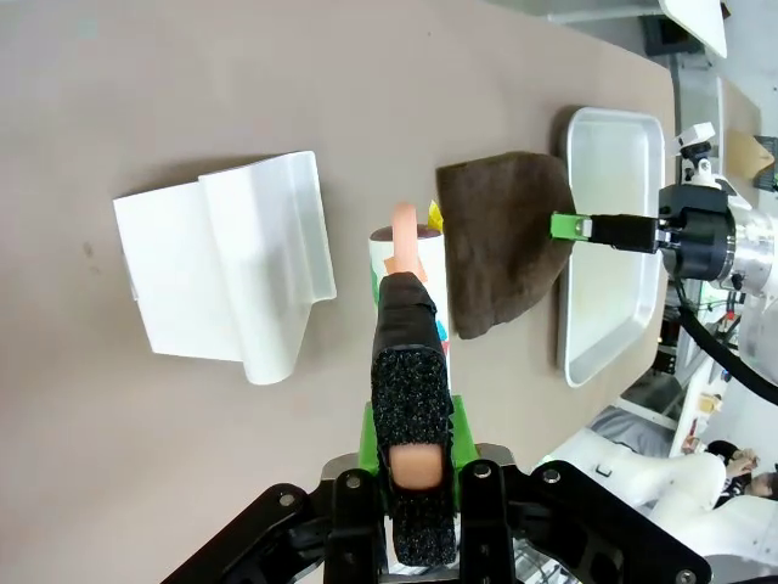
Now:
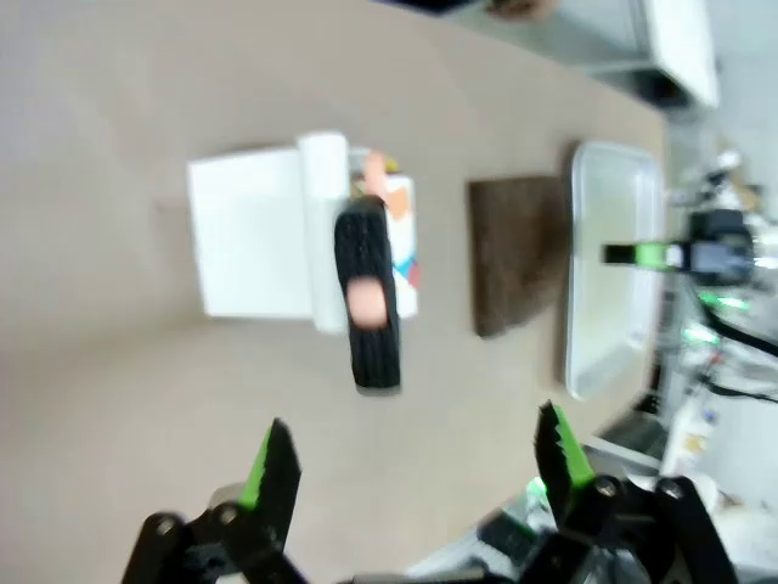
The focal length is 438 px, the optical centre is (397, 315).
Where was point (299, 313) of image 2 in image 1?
[229, 358]
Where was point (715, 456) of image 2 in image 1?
[733, 414]
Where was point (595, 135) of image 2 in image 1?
[591, 100]
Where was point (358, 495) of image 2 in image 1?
hidden
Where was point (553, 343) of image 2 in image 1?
[549, 330]
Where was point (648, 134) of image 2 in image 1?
[655, 93]
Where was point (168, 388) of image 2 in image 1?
[123, 428]
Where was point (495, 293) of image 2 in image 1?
[476, 290]
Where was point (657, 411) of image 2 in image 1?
[674, 372]
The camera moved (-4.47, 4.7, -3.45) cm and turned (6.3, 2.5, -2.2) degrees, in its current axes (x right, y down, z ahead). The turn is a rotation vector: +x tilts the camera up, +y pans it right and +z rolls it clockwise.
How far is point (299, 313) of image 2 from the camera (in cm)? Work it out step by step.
In image 1: (229, 358)
Lens distortion: too large to triangulate
Depth by eye ~ 26.2 cm
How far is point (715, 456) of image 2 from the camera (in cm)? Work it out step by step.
In image 1: (733, 414)
Lens distortion: too large to triangulate
Depth by eye ~ 280.4 cm
